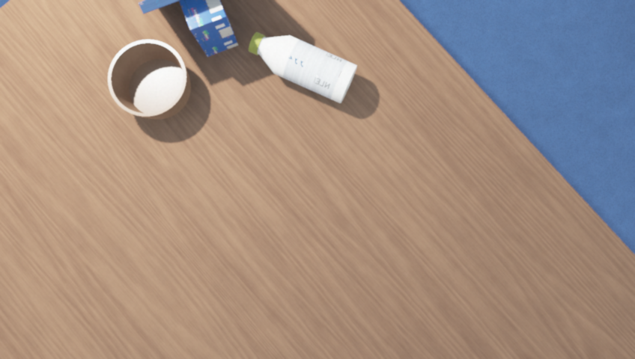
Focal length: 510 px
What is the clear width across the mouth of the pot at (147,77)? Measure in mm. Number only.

100

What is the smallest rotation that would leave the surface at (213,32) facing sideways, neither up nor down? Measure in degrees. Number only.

0

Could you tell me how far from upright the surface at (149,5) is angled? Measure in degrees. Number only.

61

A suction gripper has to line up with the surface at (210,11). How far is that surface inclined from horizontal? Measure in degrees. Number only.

0

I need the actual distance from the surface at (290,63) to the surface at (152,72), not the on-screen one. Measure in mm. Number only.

215

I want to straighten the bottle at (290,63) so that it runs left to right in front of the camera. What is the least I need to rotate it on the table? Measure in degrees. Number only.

25

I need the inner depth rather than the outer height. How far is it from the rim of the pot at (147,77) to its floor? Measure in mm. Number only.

51

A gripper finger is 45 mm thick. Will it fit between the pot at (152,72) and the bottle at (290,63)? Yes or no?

yes

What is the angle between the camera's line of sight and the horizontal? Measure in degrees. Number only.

85

